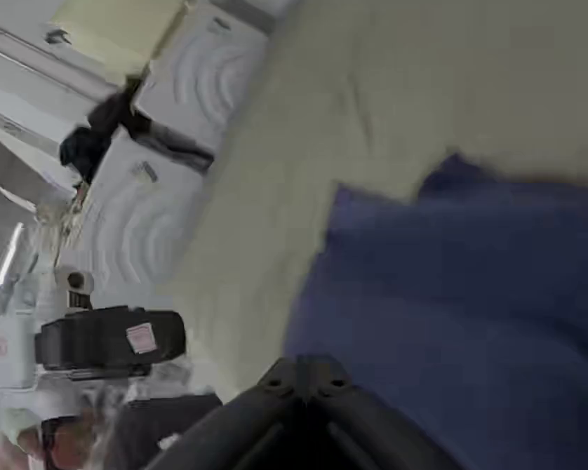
The estimated depth of the surface at 210,217 from the camera is 93cm.
The estimated depth of the surface at 513,132 from the camera is 19cm.
The estimated depth of the surface at 41,69 from the camera is 187cm.
The estimated depth of the surface at 309,397 from the camera is 9cm.
The estimated depth of the surface at 278,155 from the camera is 58cm.
The estimated depth of the surface at 344,44 from the camera is 50cm.
The direct distance between the surface at 41,69 and the surface at 344,44 works out to 216cm.
